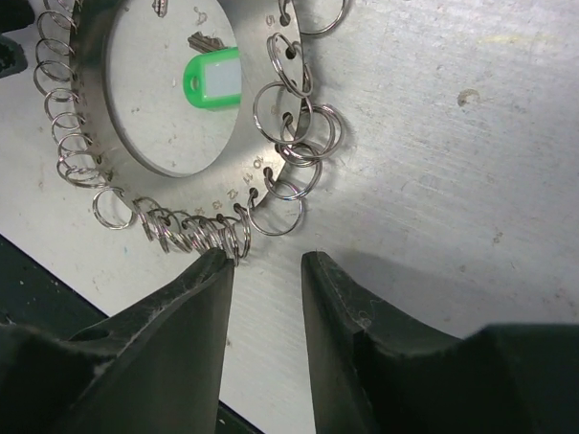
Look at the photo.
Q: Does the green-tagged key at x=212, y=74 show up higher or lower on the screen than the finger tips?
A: In the photo, the green-tagged key at x=212, y=74 appears higher than the finger tips.
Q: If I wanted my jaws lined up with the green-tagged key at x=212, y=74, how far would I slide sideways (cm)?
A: For the green-tagged key at x=212, y=74: 2.2 cm left.
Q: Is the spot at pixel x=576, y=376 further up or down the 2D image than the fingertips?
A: In the 2D image, the spot at pixel x=576, y=376 appears further down.
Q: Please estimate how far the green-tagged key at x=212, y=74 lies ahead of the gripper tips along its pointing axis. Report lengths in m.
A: 0.067 m from the fingertips.
